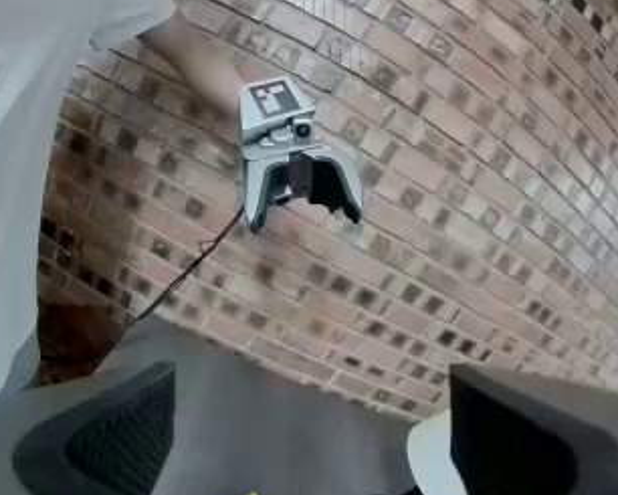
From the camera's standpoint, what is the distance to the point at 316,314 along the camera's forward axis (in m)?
0.699

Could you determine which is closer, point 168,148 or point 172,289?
point 168,148

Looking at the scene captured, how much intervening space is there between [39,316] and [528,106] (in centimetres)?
136.7

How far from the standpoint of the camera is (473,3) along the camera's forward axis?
473 mm

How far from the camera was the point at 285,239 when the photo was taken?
0.636 meters

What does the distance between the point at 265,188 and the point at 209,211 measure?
1.113ft

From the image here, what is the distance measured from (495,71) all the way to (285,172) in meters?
0.527

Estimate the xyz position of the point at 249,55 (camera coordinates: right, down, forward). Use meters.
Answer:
(-0.114, -0.367, 0.511)

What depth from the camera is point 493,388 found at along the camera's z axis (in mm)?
66

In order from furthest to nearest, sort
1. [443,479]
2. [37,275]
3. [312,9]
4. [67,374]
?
1. [67,374]
2. [37,275]
3. [312,9]
4. [443,479]

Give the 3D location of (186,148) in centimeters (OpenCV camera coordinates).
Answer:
(-24.8, -19.9, 57.0)

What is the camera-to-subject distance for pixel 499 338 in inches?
29.26

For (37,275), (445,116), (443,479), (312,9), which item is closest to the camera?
(443,479)

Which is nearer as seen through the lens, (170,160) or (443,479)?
(443,479)

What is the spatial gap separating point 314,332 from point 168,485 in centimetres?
43.5

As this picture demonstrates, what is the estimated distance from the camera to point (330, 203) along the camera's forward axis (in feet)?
1.286

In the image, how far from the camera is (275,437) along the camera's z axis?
0.578 m

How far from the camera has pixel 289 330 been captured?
712 mm

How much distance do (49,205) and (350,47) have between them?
2.538ft

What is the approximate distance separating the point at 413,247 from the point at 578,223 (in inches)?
18.66

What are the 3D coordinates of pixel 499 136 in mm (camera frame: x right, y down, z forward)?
(413, -233, 568)

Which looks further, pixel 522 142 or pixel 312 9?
pixel 522 142

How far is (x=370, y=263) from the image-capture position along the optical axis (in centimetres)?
65.8
